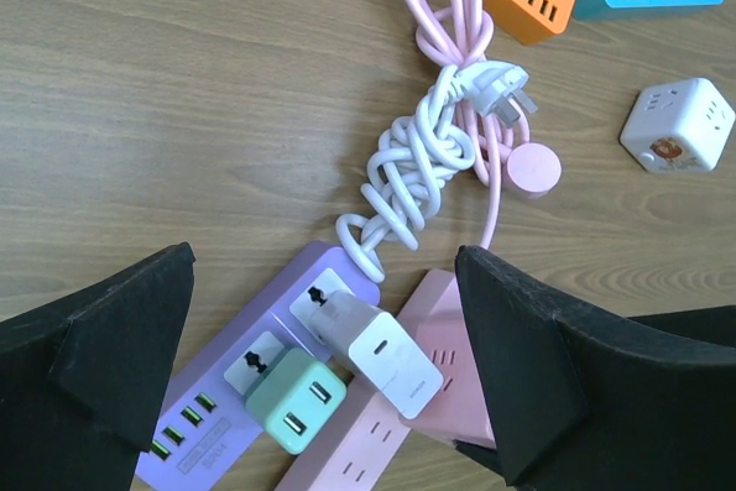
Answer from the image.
[request] A list of the two items meant to run from left to right was accidentally written right to left. Which item heads that mistaken list, the pink power strip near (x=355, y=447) or the white plug adapter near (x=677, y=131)?
[reply] the white plug adapter
[request] Do you disagree or agree: the gripper isn't to the right of the white plug adapter in the wrist camera image.
[reply] agree
[request] Reading the image line by line, starting at the top like a page of text, which of the white plug adapter or the pink power strip comes earlier?
[reply] the white plug adapter
